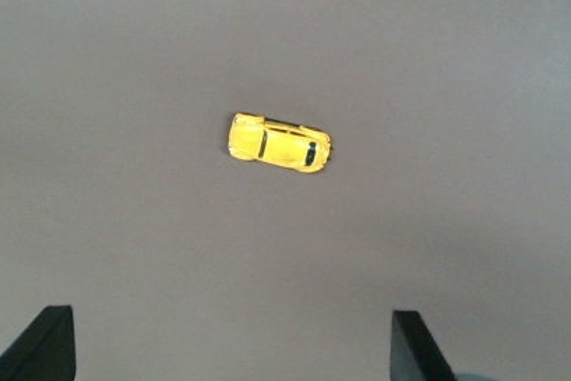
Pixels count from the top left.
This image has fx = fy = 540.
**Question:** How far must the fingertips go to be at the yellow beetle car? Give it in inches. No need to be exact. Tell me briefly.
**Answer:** My estimate: 15 in.

